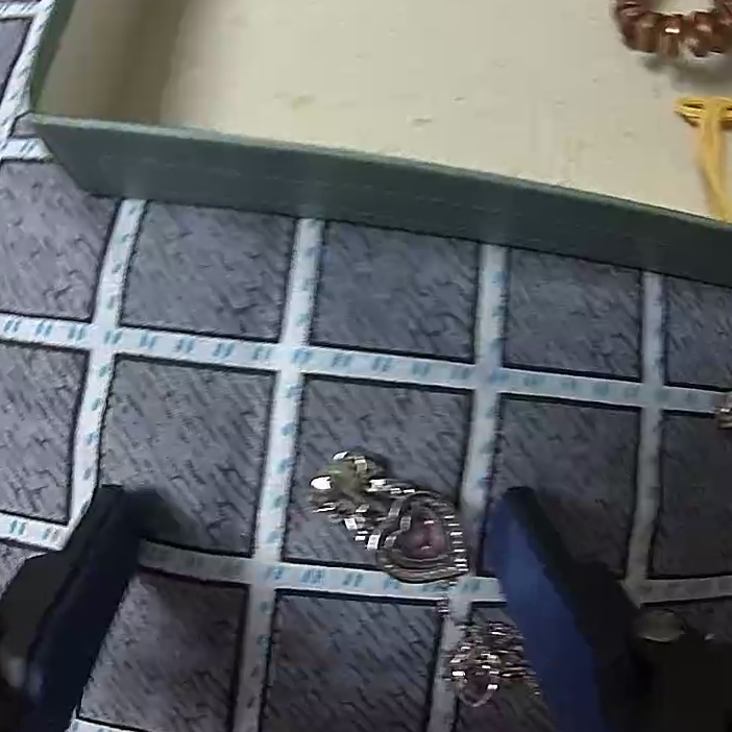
1. If the robot kept only the left half of the image, would the small silver charm @ (490, 660) still be visible?
No.
2. Which way should the gripper drift, left or right, to steer clear of the small silver charm @ (490, 660)?
Left.
